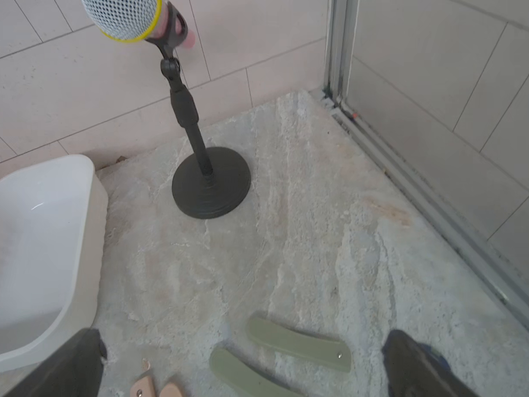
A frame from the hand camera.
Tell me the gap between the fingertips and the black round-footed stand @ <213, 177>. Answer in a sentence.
It's 12.9 inches.
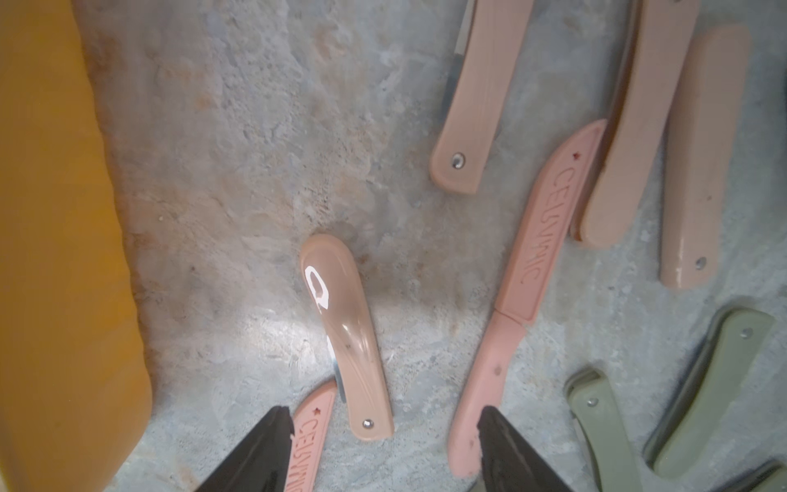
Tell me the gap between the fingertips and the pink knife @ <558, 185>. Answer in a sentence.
It's 4.4 inches.
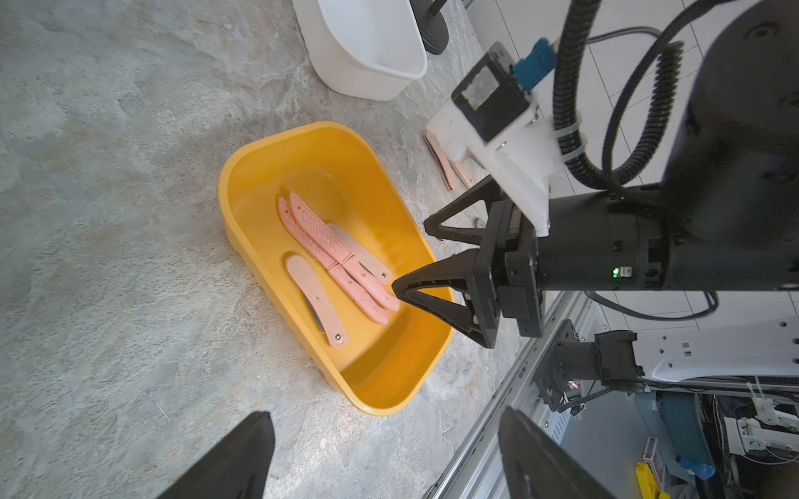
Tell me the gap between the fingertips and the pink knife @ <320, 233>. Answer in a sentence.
It's 8.6 inches.
